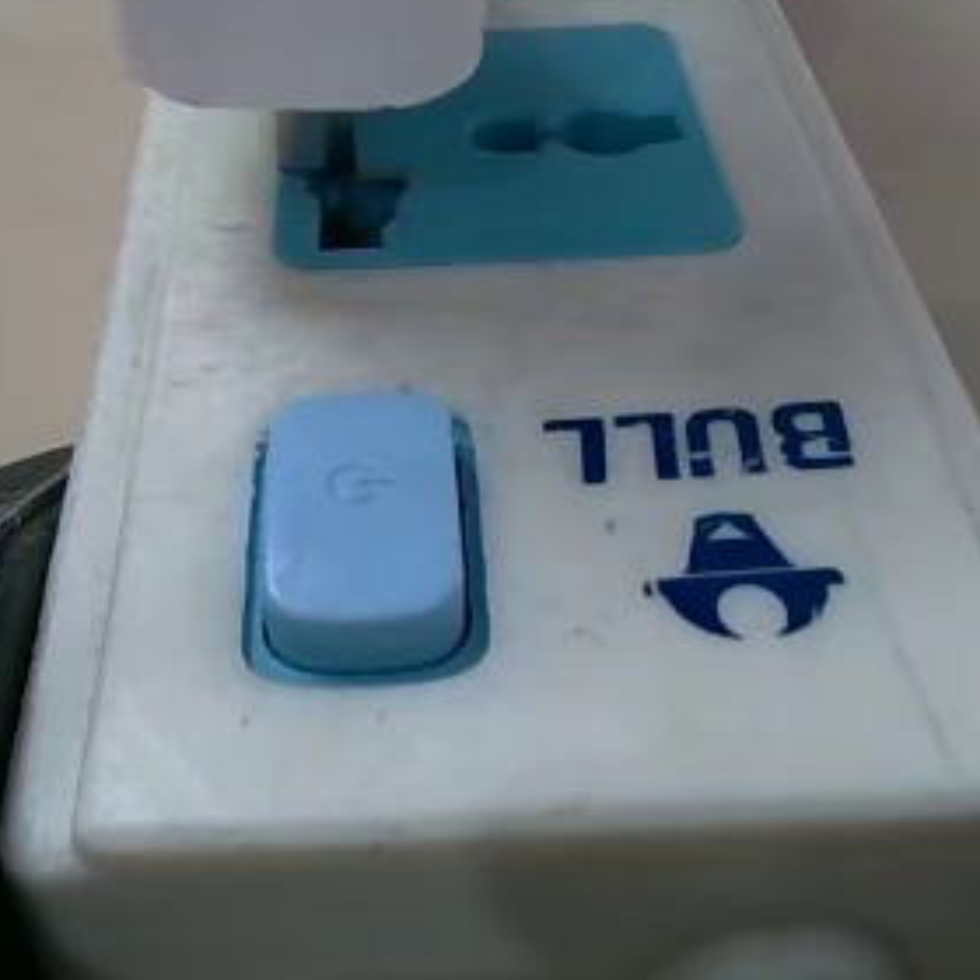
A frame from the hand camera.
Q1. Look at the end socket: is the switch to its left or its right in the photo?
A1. left

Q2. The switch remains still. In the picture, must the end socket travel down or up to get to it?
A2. down

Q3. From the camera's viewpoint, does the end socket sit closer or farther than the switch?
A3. farther

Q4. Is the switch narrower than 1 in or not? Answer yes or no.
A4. yes

